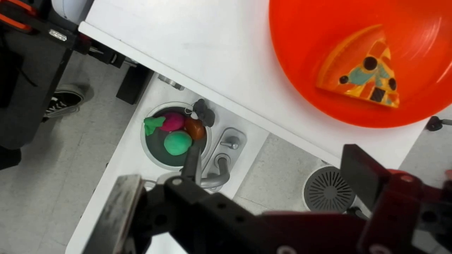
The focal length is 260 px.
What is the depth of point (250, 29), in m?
0.220
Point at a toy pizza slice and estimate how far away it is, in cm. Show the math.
Pixel: (357, 76)
Edges: (356, 98), (375, 26)
Span in the image = sqrt((375 - 356)^2 + (98 - 26)^2) = 74 px
Actual span: about 5.6 cm
Depth = focal length * actual span / span in the image = 260 * 5.6 / 74 = 19.7 cm
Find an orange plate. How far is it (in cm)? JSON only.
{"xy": [311, 24], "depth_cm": 21.5}
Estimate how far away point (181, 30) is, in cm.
21.7
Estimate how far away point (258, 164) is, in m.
1.130
